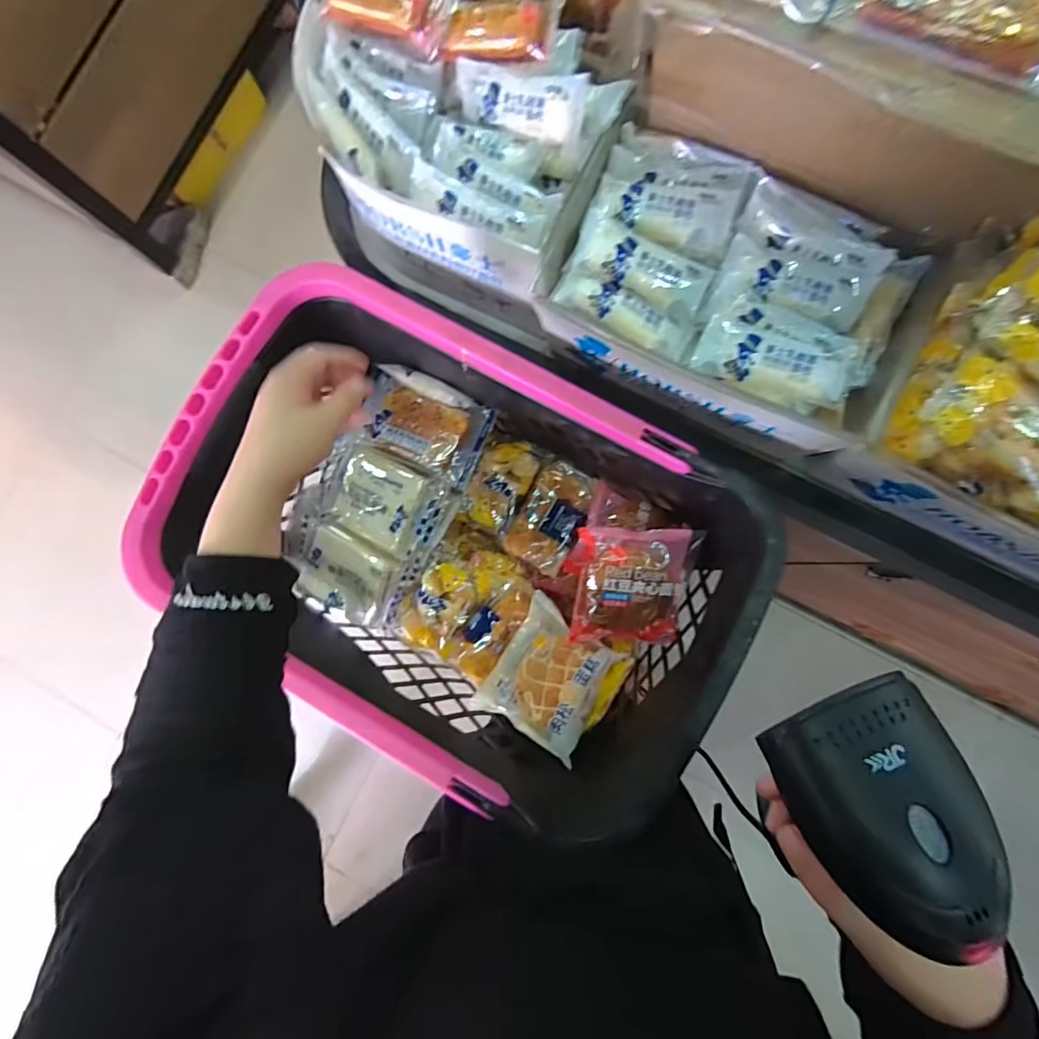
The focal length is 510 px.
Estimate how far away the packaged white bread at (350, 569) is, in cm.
62.4
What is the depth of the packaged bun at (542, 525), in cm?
63.3
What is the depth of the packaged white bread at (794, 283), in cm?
43.8
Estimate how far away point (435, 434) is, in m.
0.587
